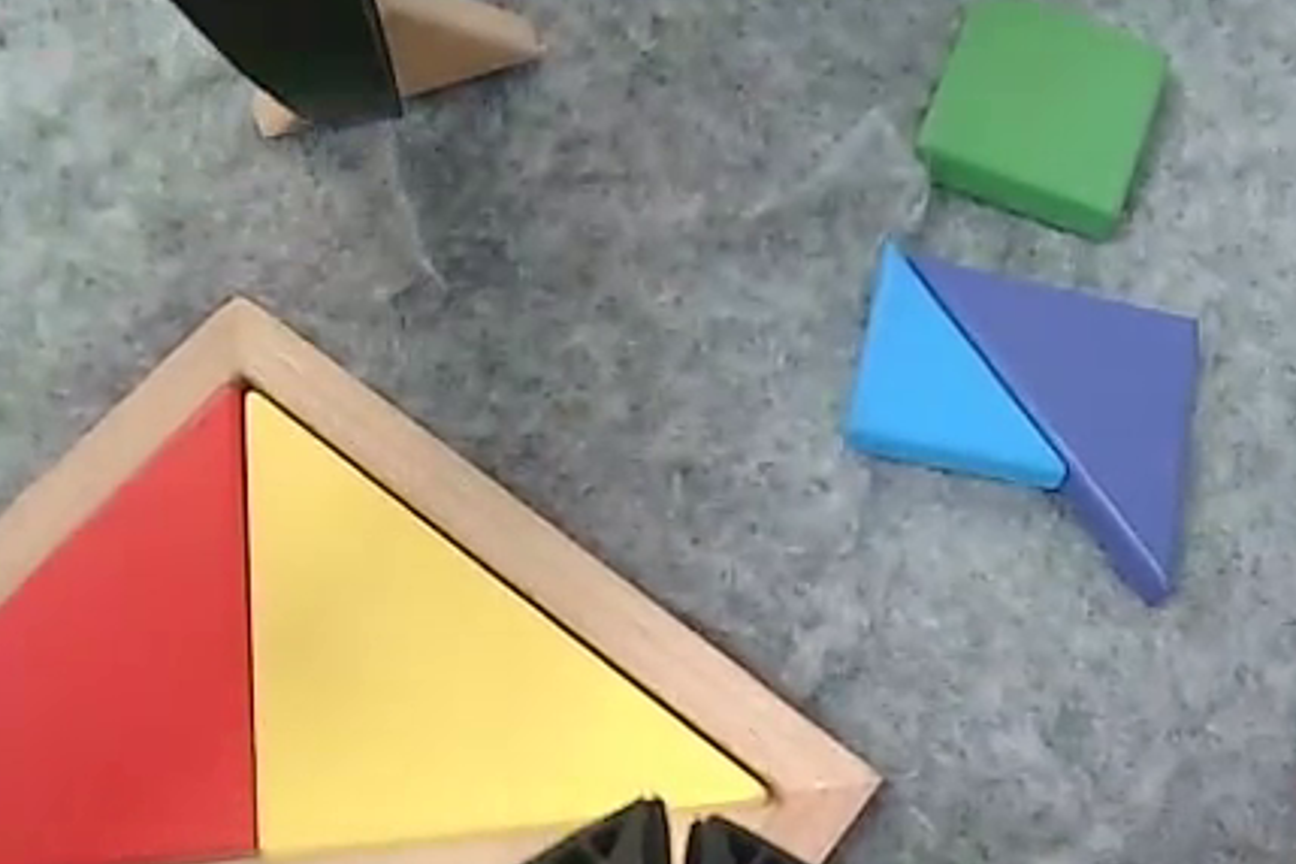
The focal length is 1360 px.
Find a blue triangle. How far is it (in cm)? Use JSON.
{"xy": [947, 394], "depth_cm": 21.3}
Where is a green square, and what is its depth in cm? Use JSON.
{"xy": [1049, 110], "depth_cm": 23.2}
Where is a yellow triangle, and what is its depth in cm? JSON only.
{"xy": [433, 648], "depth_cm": 19.6}
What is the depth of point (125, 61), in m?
0.23
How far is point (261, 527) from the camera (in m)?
0.20
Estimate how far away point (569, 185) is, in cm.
22.8
